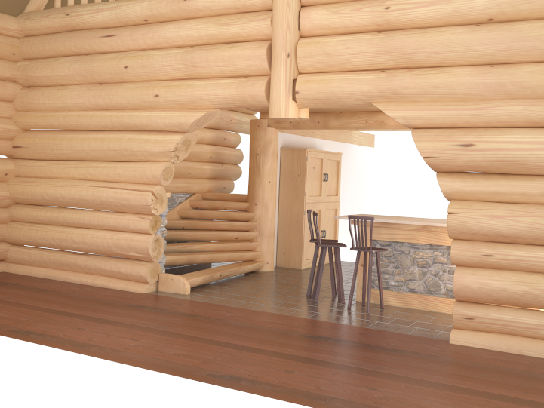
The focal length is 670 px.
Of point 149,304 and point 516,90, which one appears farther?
point 149,304

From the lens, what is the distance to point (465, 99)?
25.7 ft

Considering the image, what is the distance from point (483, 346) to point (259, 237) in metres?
5.87

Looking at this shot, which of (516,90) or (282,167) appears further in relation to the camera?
(282,167)

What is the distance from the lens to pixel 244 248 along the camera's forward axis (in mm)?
12586

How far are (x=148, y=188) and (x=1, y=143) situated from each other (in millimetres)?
3113

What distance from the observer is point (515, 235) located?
7.52 metres

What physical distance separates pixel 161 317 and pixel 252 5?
14.3ft

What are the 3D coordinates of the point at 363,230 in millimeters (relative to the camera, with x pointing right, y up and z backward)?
(1361, -393, -10112)

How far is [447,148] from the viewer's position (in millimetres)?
7781

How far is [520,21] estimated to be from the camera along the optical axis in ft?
25.0

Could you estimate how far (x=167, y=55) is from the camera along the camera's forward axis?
9696 millimetres

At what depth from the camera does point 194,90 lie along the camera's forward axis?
9.49 meters

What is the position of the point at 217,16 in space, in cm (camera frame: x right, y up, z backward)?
(-78, 269, -949)

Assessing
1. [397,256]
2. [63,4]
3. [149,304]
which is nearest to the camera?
[149,304]

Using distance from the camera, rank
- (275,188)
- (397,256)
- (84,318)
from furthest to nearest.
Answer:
(275,188)
(397,256)
(84,318)

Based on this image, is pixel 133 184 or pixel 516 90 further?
pixel 133 184

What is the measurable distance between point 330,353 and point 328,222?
754cm

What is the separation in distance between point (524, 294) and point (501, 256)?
1.51 feet

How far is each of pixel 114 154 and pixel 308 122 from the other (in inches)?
149

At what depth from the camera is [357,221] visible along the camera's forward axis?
9.38 meters

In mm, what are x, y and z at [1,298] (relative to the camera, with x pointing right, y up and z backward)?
(-3728, -1301, -9060)

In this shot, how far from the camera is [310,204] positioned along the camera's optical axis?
44.3 ft
